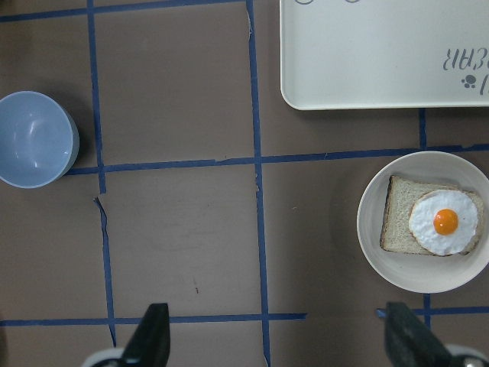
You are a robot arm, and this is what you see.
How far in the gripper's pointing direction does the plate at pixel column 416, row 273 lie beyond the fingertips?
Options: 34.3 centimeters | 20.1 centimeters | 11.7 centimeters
34.3 centimeters
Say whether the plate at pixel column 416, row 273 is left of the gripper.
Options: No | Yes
No
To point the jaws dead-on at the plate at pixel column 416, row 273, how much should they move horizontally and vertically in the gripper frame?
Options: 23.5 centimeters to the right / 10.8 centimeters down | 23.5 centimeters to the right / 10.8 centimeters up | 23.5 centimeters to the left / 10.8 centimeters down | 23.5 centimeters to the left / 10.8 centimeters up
23.5 centimeters to the right / 10.8 centimeters down
